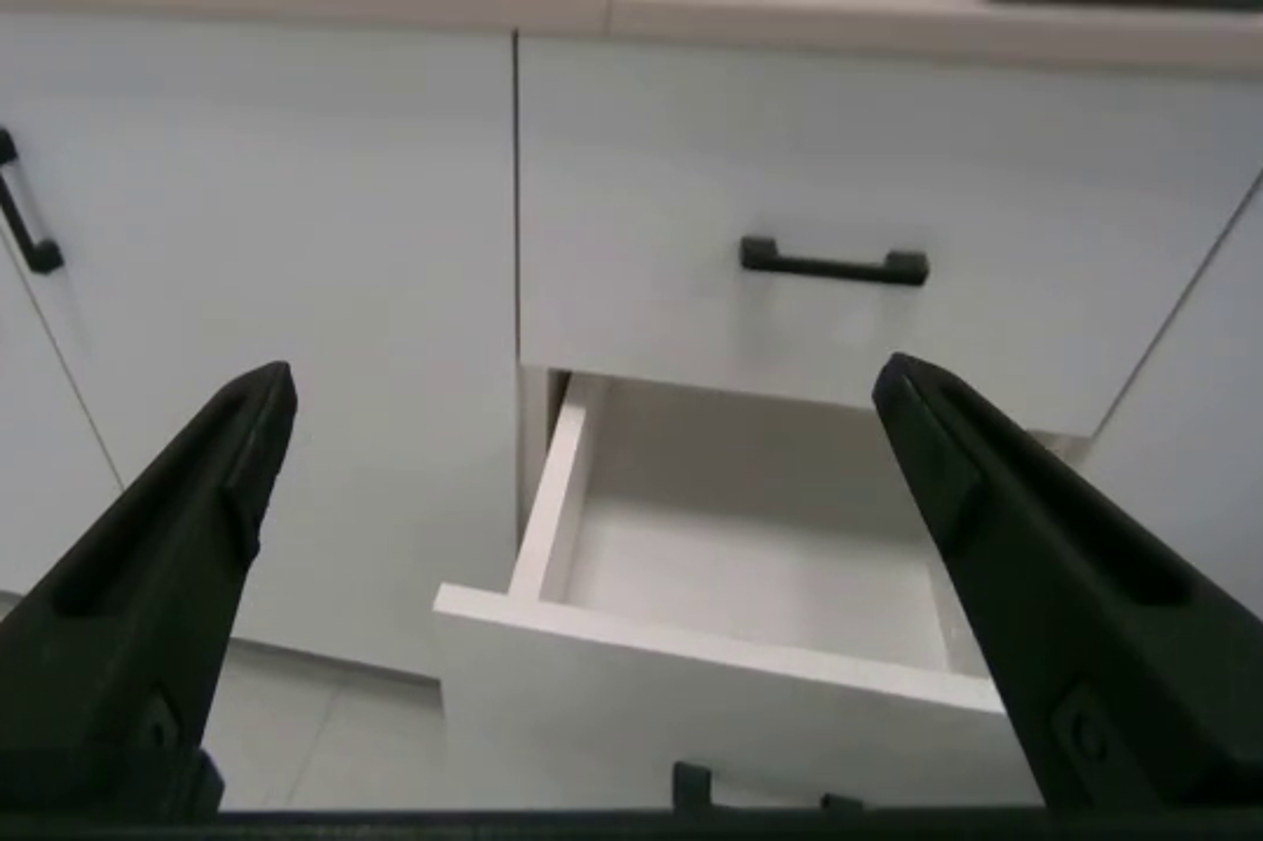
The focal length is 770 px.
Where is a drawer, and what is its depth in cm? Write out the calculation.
Pixel: (1062, 179)
Endpoints: (522, 218), (1202, 260)
Apparent size = sqrt((1202 - 522)**2 + (260 - 218)**2) = 681 px
Actual size ~ 37.0 cm
Distance from the camera = focal length * actual size / apparent size = 770 * 37.0 / 681 = 41.8 cm
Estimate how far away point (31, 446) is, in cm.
69.7
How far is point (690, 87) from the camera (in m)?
0.397
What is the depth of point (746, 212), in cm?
43.5
